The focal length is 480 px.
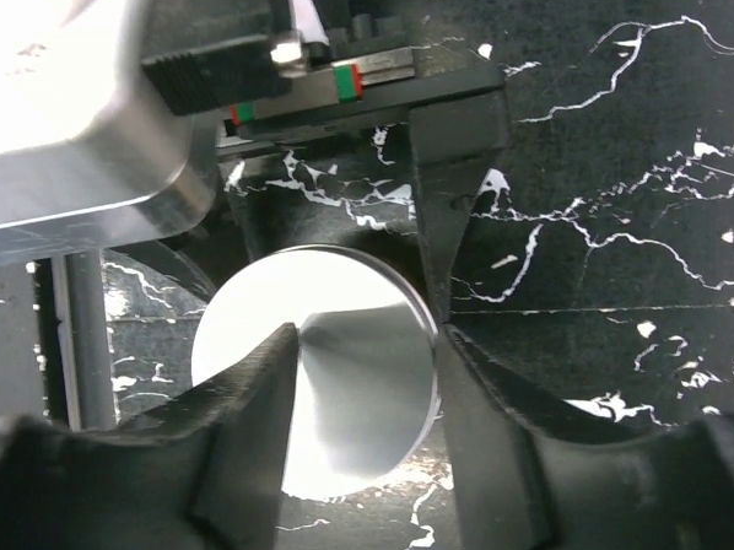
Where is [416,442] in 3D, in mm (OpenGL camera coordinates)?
(16, -53, -151)

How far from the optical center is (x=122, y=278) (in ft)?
0.806

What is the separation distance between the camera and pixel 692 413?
19.9 centimetres

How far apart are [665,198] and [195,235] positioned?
18.6cm

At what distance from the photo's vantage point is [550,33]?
0.199 metres

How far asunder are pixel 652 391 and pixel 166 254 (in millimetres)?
200

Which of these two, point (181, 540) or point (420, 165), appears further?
point (420, 165)

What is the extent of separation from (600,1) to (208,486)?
225 mm

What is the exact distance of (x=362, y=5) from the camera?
8.38 inches

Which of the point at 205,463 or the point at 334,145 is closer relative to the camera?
the point at 205,463

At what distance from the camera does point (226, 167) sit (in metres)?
0.231

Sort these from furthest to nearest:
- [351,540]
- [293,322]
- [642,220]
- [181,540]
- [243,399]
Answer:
1. [351,540]
2. [642,220]
3. [293,322]
4. [243,399]
5. [181,540]

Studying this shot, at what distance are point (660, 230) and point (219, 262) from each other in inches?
7.04

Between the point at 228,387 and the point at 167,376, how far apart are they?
0.556 ft

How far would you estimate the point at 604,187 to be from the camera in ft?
0.655

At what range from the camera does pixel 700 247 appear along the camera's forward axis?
0.638 feet

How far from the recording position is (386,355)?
0.151 meters

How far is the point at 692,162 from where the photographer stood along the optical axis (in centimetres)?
19.3

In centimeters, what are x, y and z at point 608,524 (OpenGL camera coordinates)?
(2.4, -2.5, -4.8)

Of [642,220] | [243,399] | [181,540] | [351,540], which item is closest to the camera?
[181,540]

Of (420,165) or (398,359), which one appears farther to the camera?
(398,359)

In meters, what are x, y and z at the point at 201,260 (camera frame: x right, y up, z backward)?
(-0.058, 0.005, -0.169)

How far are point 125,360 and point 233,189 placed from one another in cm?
10.6
